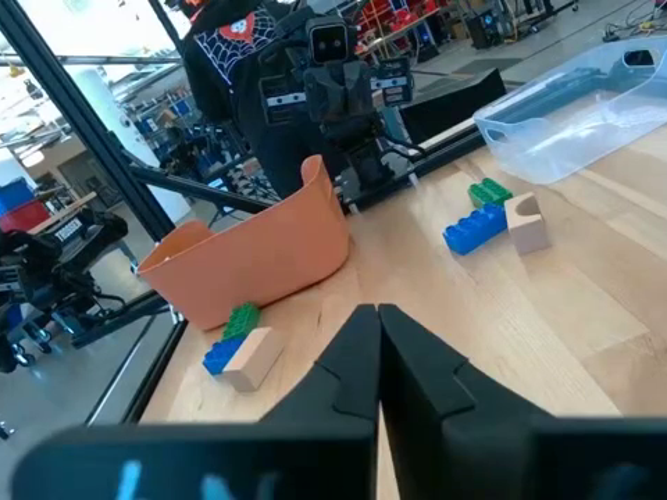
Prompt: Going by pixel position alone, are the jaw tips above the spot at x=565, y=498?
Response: Yes

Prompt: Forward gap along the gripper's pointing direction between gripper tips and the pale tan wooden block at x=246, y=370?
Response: 10.5 inches

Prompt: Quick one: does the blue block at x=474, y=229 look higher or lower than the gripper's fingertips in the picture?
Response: Higher

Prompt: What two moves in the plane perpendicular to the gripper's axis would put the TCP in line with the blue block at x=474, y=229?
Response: 5.0 inches right, 3.5 inches down

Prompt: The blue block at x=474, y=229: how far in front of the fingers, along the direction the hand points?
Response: 13.2 inches

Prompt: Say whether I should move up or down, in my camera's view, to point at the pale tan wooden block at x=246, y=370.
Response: Down

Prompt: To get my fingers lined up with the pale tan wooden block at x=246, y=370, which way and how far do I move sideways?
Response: 3.9 inches left

